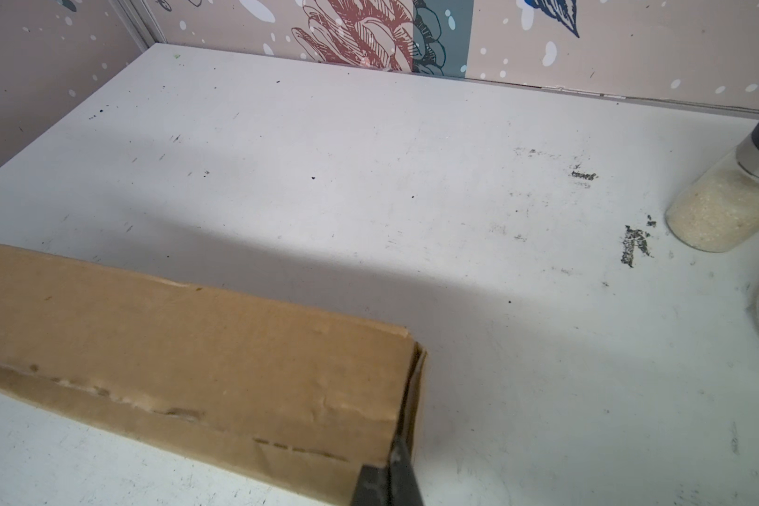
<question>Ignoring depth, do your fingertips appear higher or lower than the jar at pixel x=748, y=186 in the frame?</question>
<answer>lower</answer>
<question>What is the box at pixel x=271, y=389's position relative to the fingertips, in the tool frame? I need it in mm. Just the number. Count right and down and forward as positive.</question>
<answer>[-32, -18, 6]</answer>
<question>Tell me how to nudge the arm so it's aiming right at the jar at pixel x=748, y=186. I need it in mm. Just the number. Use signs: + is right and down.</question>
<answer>[288, -33]</answer>
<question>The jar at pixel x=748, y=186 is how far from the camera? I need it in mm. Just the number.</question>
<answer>248</answer>
